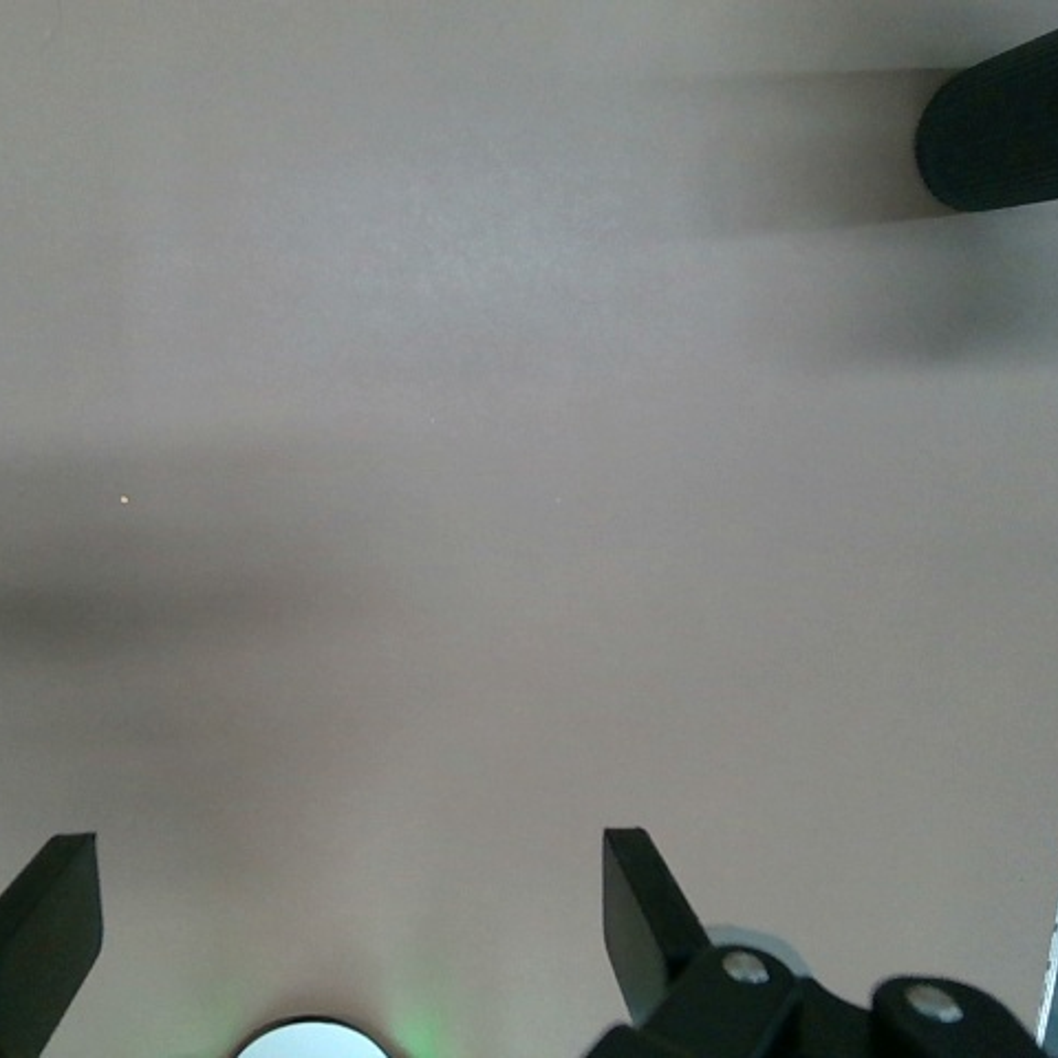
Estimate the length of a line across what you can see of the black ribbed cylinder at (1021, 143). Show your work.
True size: about 9.3 cm
Edges: (1006, 52), (1031, 202)
Apparent size = sqrt((1031 - 1006)^2 + (202 - 52)^2) = 152 px
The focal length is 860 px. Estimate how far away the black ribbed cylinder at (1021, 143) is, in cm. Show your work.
Distance from the camera = focal length * true size / apparent size = 860 * 9.3 / 152 = 52.6 cm
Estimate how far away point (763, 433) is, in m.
0.625
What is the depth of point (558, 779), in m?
0.680
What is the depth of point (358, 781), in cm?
66.9
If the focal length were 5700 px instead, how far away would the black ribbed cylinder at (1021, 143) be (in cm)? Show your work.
Distance from the camera = focal length * true size / apparent size = 5700 * 9.3 / 152 = 348.8 cm
